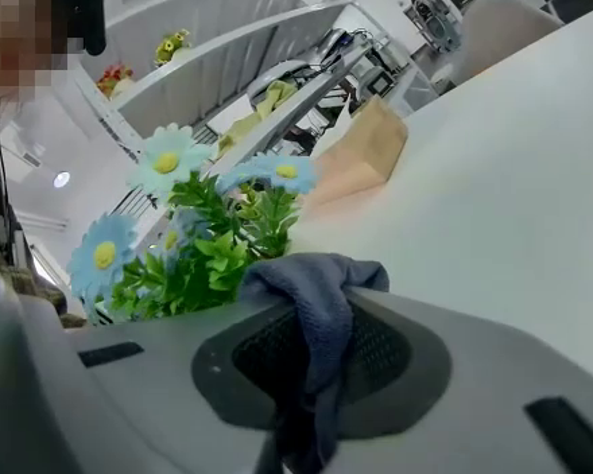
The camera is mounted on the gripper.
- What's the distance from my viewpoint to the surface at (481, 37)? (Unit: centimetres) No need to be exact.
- Approximately 33 cm.
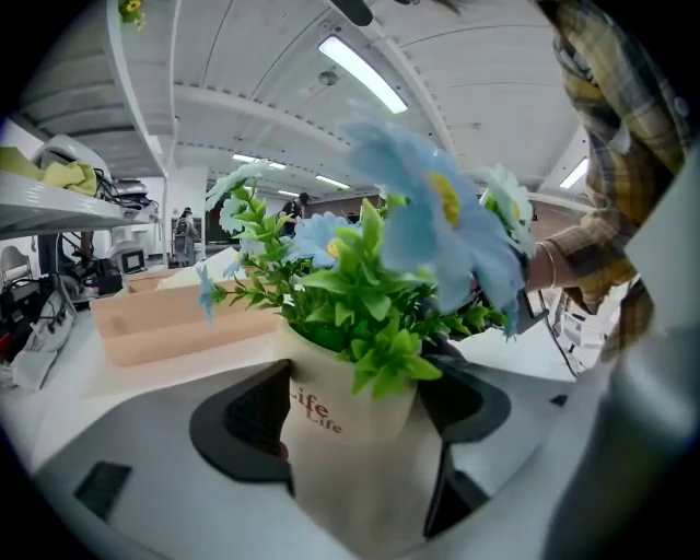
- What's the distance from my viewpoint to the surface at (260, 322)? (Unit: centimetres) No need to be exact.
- Approximately 20 cm.
